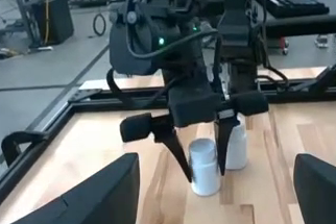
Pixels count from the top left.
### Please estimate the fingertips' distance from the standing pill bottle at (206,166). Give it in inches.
13.3 inches

